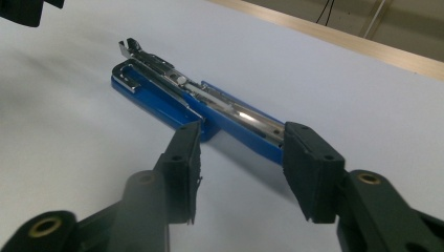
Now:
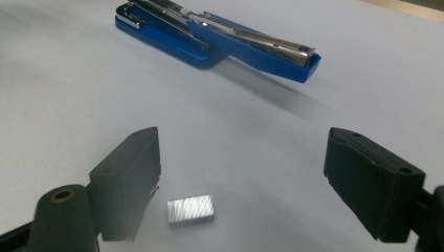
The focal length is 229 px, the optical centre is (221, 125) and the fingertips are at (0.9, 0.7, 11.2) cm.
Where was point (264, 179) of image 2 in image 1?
out of view
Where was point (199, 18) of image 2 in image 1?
[196, 89]
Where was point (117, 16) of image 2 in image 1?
[113, 77]
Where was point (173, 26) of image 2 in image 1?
[168, 94]
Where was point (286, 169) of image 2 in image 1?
out of view
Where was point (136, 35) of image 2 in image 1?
[131, 97]
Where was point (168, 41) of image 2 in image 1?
[163, 108]
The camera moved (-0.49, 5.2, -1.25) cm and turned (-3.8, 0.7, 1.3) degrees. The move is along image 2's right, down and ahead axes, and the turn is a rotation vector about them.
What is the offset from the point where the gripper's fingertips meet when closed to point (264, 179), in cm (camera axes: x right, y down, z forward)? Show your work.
Match in image 1: out of view, so can't triangulate
Estimated depth ≈ 14.1 cm
Right of the camera = (x - centre x) · depth / focal length = (264 - 221) · 14.1 / 229 = 2.6 cm
Down from the camera = (y - centre y) · depth / focal length = (179 - 125) · 14.1 / 229 = 3.3 cm
Offset = (right, down, depth) - fingertips = (2.6, 3.3, 14.1) - (0.9, 0.7, 11.2) = (1.7, 2.6, 2.9) cm
Would the fingertips close on that exact spot? no
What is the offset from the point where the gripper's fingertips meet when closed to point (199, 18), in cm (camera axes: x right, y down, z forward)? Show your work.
Match in image 1: (196, 89)
Lens distortion: small
Corrected for the turn = (196, 89) rotated by (3.8, -0.7, -1.3) degrees = (192, 74)
Parallax in y = 74 - 18 = 56 px
Pixels from centre = 74 - 125 = -51 px
Depth = (focal length · move down - pixels from centre · move ahead) / parallax = (229 · 5.2 - (-51) · (-1.25)) / 56 = (1190.8 - 63.75) / 56 = 1127.05 / 56 = 20.1 cm
Right of the camera = (x - centre x) · depth / focal length = (199 - 221) · 20.1 / 229 = -1.9 cm
Down from the camera = (y - centre y) · depth / focal length = (18 - 125) · 20.1 / 229 = -9.4 cm
Offset = (right, down, depth) - fingertips = (-1.9, -9.4, 20.1) - (0.9, 0.7, 11.2) = (-2.8, -10.1, 8.9) cm
Would the fingertips close on that exact spot? no
